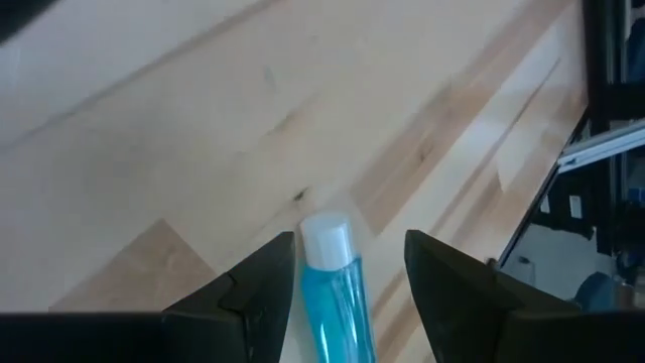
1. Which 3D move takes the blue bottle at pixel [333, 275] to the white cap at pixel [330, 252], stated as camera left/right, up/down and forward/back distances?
left 0.1 inches, then up 0.4 inches, then back 0.0 inches
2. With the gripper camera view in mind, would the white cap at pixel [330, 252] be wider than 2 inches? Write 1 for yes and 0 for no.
0
